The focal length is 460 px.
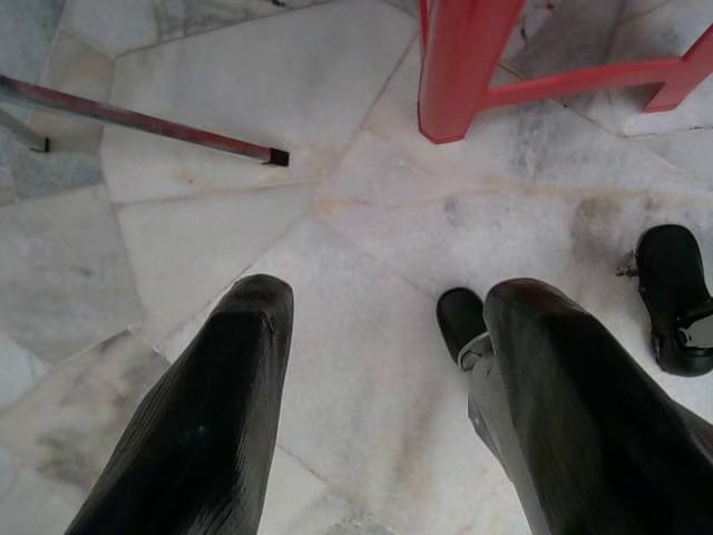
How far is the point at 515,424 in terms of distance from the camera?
0.289 feet

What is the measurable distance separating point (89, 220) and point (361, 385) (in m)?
0.50

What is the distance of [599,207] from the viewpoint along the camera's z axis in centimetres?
61.9

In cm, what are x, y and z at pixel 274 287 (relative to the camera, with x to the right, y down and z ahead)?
(-1.8, 0.4, 9.2)

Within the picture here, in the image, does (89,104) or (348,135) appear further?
(348,135)

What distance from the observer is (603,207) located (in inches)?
24.35

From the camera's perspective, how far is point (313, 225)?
66.7 centimetres

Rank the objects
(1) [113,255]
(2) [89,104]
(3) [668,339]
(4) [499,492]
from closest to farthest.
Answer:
(2) [89,104]
(3) [668,339]
(4) [499,492]
(1) [113,255]

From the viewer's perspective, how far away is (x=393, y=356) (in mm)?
653

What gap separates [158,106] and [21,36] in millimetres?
274

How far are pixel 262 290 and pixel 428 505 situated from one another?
2.182 ft

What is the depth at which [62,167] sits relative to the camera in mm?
726

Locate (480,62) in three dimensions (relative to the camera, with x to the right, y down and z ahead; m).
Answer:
(0.110, -0.191, 0.423)

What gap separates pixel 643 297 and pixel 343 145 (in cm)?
46.2

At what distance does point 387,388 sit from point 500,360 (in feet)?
1.90

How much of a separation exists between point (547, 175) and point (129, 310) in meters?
0.66

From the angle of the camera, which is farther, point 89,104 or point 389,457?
point 389,457

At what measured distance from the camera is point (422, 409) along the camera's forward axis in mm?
648

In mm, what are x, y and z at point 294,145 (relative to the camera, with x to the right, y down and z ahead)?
(-100, -180, 668)

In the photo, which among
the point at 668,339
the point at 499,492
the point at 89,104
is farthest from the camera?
the point at 499,492

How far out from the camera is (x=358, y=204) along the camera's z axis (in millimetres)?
658

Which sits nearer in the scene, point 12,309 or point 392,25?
point 392,25

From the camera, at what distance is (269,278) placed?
9.7 cm
